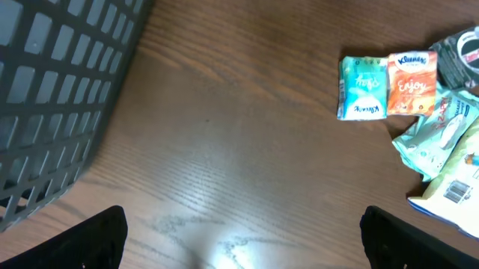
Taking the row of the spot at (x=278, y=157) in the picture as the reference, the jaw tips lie below it.
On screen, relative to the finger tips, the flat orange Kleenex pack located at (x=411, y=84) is higher.
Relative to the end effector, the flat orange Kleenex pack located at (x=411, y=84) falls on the right.
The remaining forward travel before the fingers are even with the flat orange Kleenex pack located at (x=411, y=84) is 20.5 cm.
